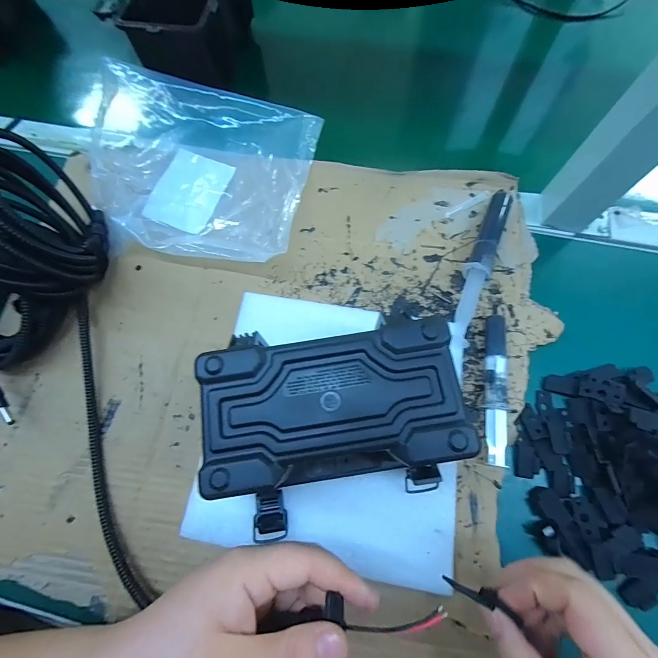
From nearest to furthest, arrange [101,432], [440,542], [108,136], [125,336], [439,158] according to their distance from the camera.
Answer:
[440,542]
[101,432]
[125,336]
[108,136]
[439,158]

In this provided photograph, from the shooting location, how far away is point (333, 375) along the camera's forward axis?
204 mm

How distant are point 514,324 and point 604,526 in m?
0.16

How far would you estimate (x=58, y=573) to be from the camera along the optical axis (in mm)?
257

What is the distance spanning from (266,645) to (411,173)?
38.7 cm

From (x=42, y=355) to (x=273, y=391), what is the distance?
0.26 metres

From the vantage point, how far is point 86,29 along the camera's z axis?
51.9cm

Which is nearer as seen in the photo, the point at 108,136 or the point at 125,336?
the point at 125,336

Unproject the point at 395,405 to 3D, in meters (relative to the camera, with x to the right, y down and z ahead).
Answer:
(0.039, 0.045, 0.198)

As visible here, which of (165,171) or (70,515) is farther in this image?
(165,171)

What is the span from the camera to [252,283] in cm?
32.7

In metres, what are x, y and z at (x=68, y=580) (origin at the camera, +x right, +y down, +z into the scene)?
(-0.196, 0.190, 0.254)

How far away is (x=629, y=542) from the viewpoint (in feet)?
0.79

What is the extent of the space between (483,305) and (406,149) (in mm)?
1361

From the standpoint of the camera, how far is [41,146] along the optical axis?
37.0 cm

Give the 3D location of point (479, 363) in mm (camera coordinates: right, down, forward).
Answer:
(131, 30, 294)

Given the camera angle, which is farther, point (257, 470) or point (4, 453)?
point (4, 453)

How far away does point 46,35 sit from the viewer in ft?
1.62

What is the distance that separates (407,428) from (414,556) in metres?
0.12

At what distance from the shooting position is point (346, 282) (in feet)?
1.06

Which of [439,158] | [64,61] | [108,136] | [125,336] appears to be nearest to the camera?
[125,336]

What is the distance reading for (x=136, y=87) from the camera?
0.36m

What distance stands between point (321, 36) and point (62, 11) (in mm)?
860
